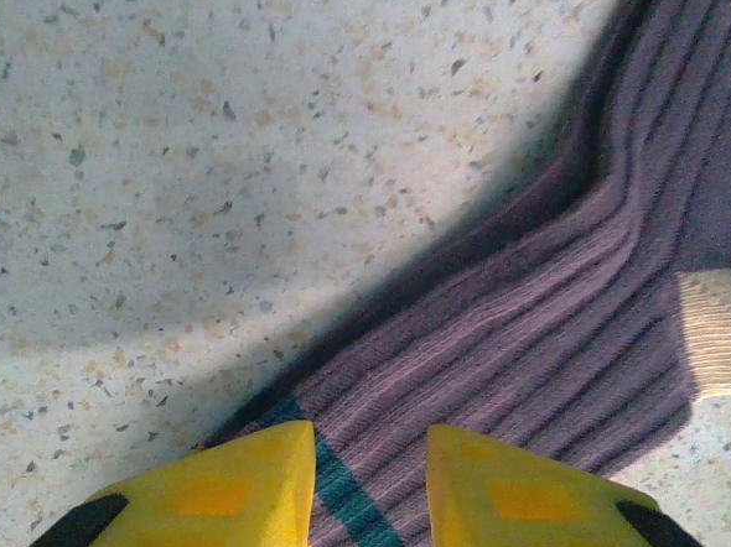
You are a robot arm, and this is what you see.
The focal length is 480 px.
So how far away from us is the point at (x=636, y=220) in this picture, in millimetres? Estimated at 124 mm.
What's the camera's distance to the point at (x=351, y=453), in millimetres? About 116 mm.
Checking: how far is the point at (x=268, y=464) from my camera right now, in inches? That's 2.8 in.
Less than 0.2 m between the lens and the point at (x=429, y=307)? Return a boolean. True
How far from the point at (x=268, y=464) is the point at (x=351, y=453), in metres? About 0.047 m apart.
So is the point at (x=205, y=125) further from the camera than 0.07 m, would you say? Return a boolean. True
